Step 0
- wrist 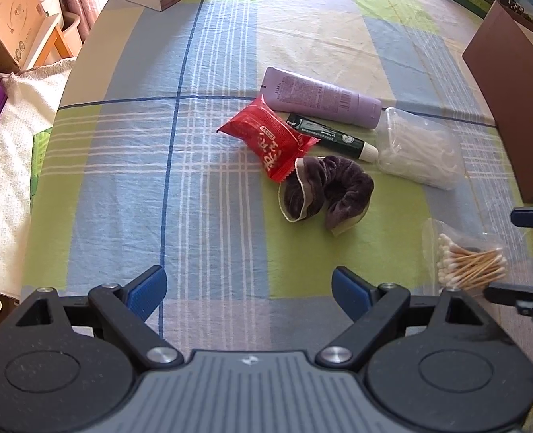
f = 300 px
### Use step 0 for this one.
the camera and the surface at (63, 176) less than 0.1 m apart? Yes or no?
No

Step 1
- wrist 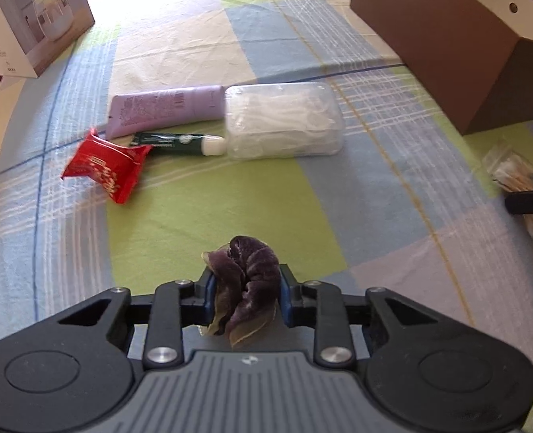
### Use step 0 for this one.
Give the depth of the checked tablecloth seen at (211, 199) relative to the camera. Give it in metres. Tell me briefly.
The depth is 0.22 m.

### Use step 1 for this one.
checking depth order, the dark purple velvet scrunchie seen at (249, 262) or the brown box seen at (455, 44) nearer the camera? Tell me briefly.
Closer: the dark purple velvet scrunchie

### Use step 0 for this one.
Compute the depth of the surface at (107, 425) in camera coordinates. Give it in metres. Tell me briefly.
It's about 0.04 m away.

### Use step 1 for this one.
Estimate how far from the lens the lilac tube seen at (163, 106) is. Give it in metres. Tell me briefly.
I'd estimate 0.22 m.

